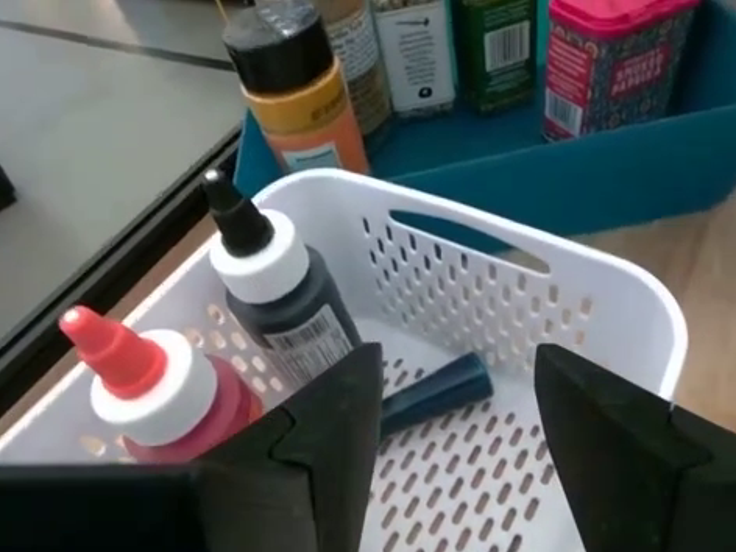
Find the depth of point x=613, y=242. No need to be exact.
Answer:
0.25 m from the camera.
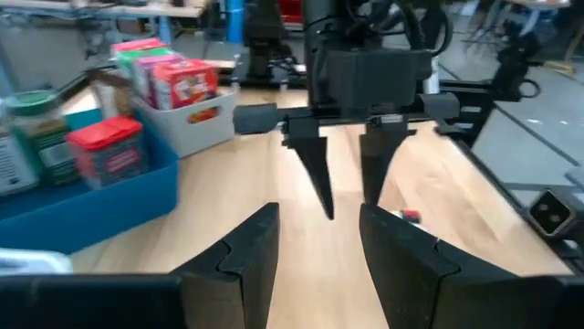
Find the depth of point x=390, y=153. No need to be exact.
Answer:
0.24 m from the camera.
